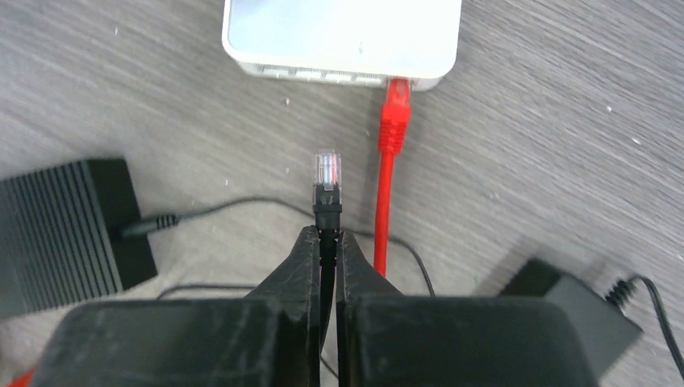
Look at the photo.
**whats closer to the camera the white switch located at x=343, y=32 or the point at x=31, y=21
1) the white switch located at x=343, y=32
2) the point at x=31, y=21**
1

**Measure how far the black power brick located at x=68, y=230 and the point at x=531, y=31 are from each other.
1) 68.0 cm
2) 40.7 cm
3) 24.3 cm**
3

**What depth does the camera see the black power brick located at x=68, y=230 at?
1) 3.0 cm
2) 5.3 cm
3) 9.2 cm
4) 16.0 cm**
4

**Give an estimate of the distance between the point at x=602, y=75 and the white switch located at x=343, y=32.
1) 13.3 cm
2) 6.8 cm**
1

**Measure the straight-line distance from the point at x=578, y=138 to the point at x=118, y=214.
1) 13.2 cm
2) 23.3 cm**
2

